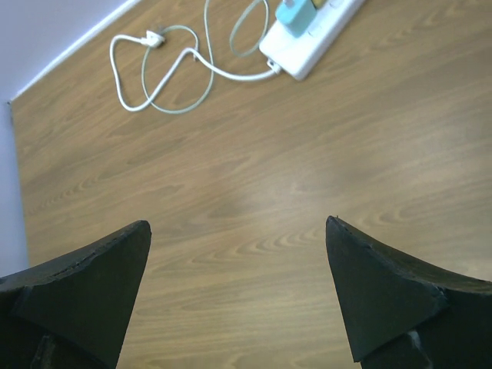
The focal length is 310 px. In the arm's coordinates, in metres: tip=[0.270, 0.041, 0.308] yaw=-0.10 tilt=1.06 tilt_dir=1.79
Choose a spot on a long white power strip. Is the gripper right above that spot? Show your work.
Long white power strip: at (296, 55)
Going straight down, the gripper lands at: (352, 220)
Offset right in the image ≈ -0.053 m
Offset up in the image ≈ 0.220 m
Image right, in the arm's axes = (cos(yaw), sin(yaw)) = (cos(-0.10), sin(-0.10)) = (0.995, -0.100)
Image up, in the arm's axes = (-sin(yaw), cos(yaw)) = (0.100, 0.995)
Move = offset right × image right + offset up × image up = -0.053 × (0.995, -0.100) + 0.220 × (0.100, 0.995) = (-0.031, 0.224) m
New position = tip + move = (0.270, 0.041) + (-0.031, 0.224) = (0.239, 0.265) m
Length of the move = √((-0.031)² + 0.224²) = 0.226 m
Lined up (within 0.02 m)? 0.226 ≥ 0.02, so no
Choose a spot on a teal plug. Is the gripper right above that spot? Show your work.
Teal plug: at (296, 14)
Going straight down, the gripper lands at: (352, 220)
Offset right in the image ≈ -0.037 m
Offset up in the image ≈ 0.249 m
Image right, in the arm's axes = (cos(yaw), sin(yaw)) = (cos(-0.10), sin(-0.10)) = (0.995, -0.100)
Image up, in the arm's axes = (-sin(yaw), cos(yaw)) = (0.100, 0.995)
Move = offset right × image right + offset up × image up = -0.037 × (0.995, -0.100) + 0.249 × (0.100, 0.995) = (-0.012, 0.251) m
New position = tip + move = (0.270, 0.041) + (-0.012, 0.251) = (0.258, 0.292) m
Length of the move = √((-0.012)² + 0.251²) = 0.251 m
Lined up (within 0.02 m)? 0.251 ≥ 0.02, so no
